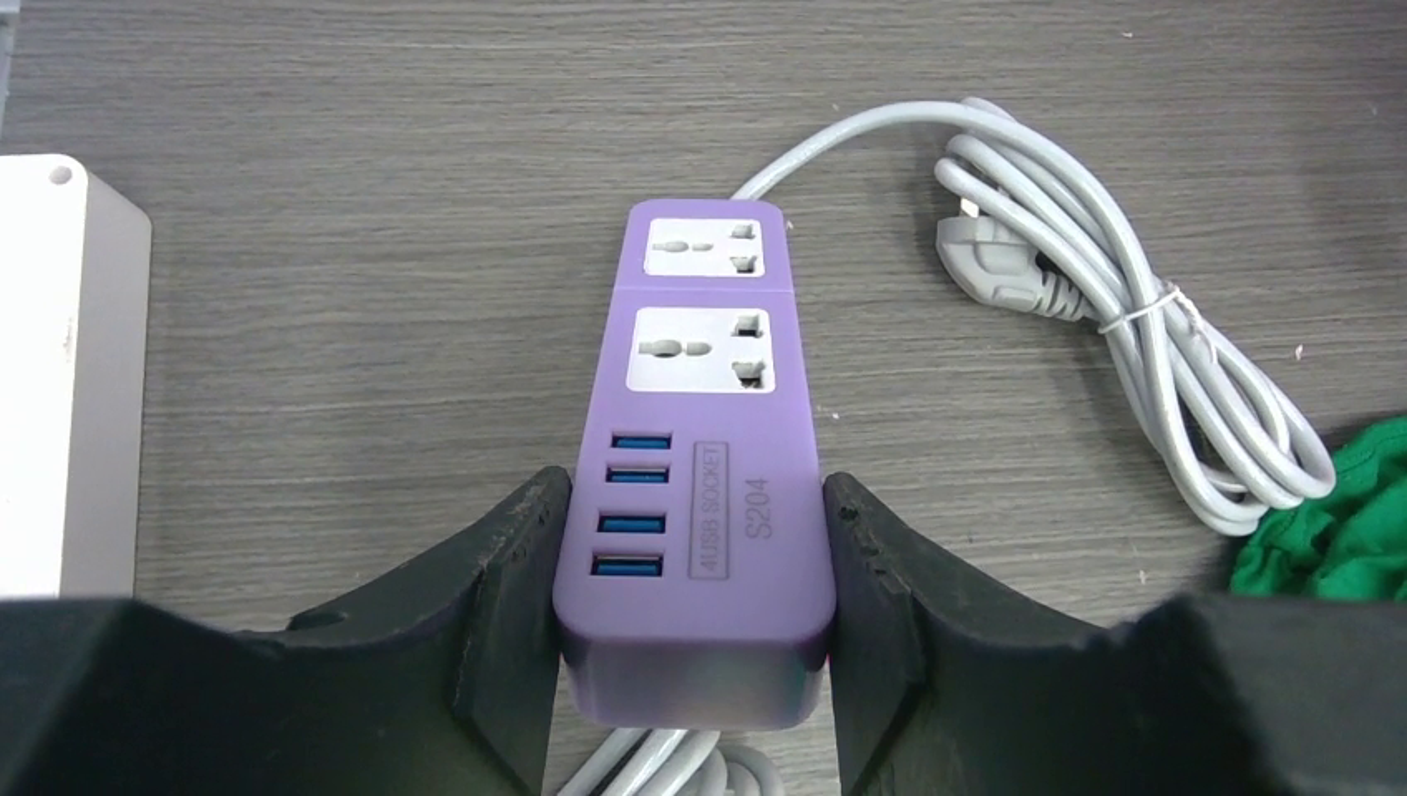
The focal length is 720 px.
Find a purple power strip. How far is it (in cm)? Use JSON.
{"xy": [696, 584], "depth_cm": 12.1}
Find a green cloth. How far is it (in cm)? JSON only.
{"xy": [1326, 548], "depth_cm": 23.9}
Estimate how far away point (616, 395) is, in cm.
15.6
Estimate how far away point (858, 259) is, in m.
0.261
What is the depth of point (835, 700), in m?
0.131
